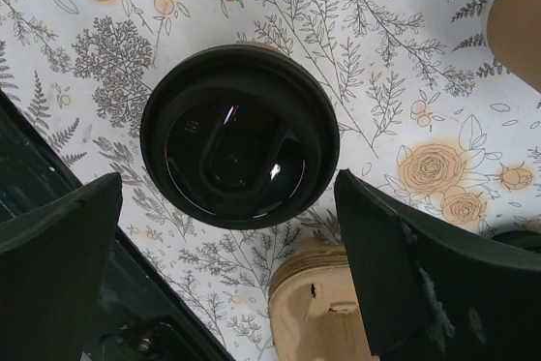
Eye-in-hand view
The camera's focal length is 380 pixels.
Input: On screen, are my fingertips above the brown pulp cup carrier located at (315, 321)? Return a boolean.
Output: true
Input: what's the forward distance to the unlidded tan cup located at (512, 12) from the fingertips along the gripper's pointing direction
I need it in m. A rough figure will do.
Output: 0.08
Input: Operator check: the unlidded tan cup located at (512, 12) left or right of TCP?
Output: right
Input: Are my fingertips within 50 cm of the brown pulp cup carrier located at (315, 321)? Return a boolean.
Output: true
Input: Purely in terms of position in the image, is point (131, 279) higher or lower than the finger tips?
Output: lower
